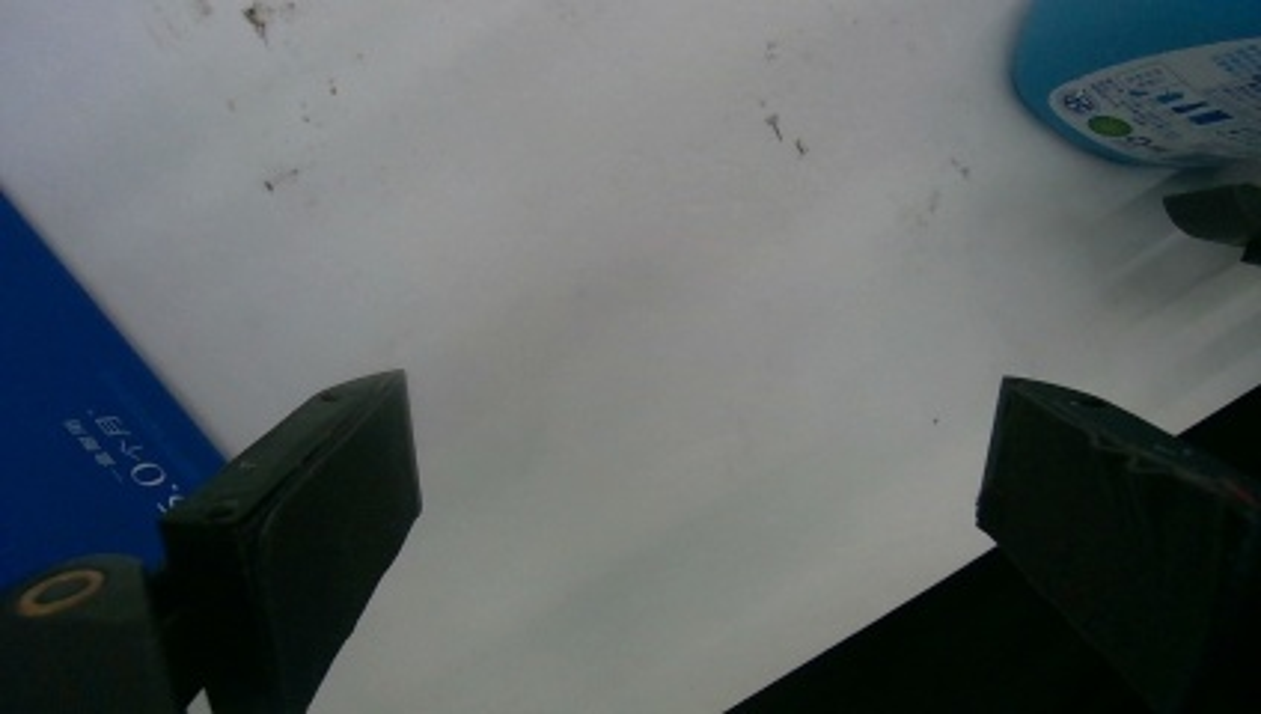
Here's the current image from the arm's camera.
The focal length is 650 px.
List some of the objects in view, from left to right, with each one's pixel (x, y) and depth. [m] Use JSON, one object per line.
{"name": "black plastic part", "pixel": [84, 635], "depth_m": 0.059}
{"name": "blue box", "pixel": [93, 447], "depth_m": 0.171}
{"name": "black plastic part", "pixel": [281, 554], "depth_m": 0.072}
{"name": "black plastic part", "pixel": [1143, 539], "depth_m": 0.075}
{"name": "blue plastic bottle", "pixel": [1146, 81], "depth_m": 0.155}

